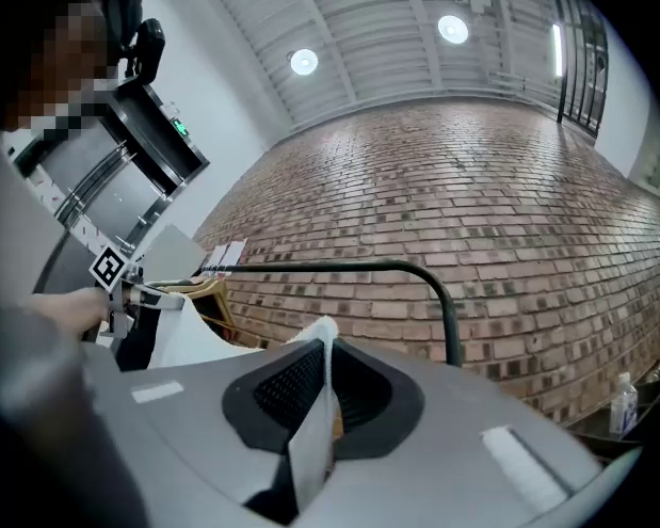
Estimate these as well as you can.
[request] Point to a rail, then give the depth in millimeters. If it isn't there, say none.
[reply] (x=342, y=267), 383 mm
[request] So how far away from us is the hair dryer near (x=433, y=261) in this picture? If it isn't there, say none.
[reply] none
